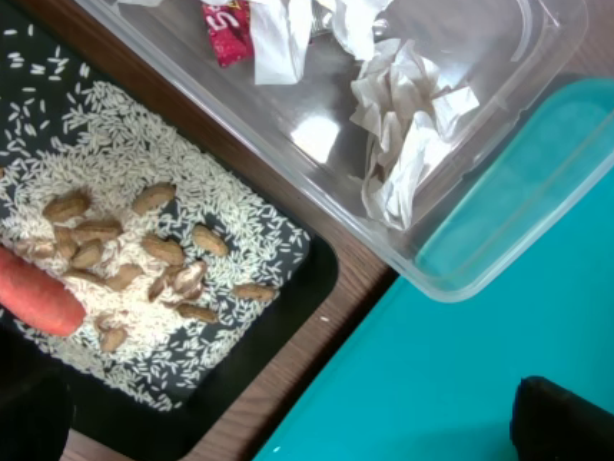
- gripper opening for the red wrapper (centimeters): 2
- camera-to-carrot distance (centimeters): 27
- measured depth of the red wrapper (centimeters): 22
